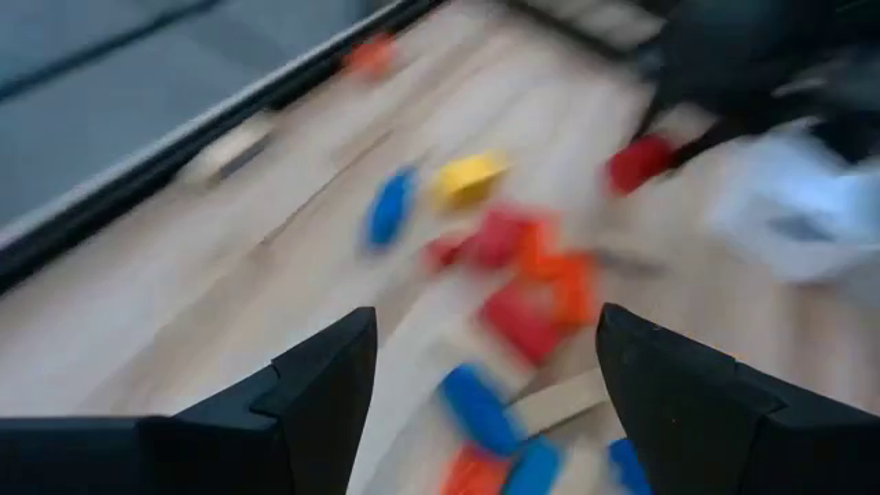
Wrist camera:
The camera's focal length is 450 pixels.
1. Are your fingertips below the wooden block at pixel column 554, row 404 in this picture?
no
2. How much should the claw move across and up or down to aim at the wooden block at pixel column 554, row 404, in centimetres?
right: 7.0 centimetres; down: 16.0 centimetres
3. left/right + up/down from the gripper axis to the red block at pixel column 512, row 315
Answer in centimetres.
right: 4.1 centimetres; down: 10.7 centimetres
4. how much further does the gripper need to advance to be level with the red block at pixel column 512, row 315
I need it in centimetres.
20.8 centimetres
